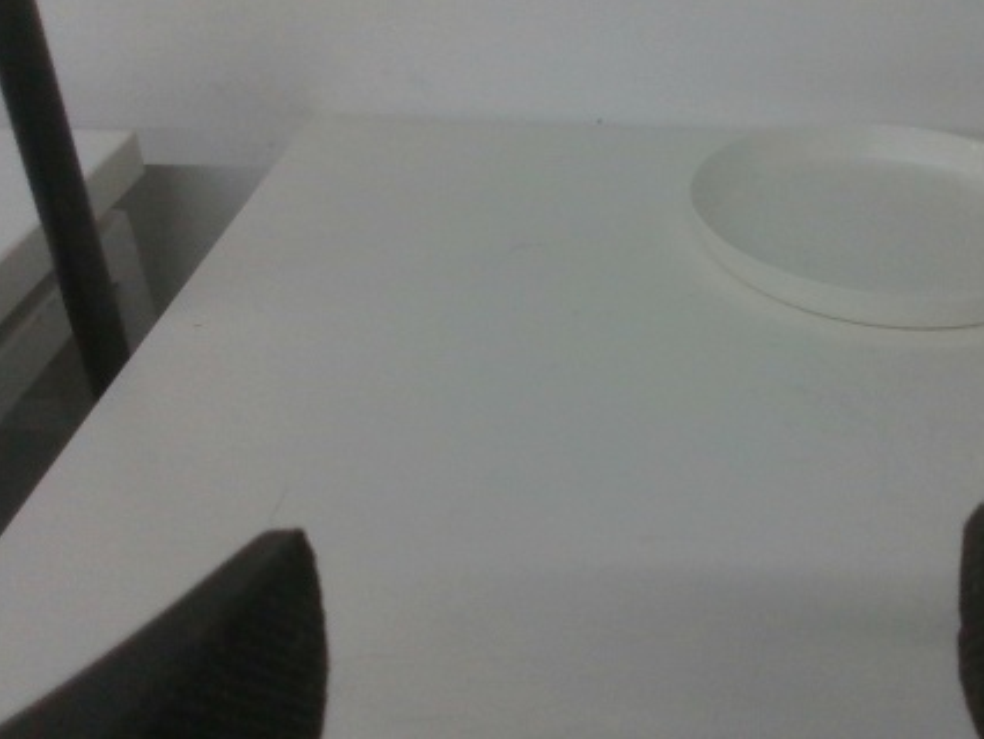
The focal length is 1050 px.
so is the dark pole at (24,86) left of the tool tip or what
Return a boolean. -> True
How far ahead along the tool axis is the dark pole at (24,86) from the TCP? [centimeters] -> Approximately 27.5 cm.
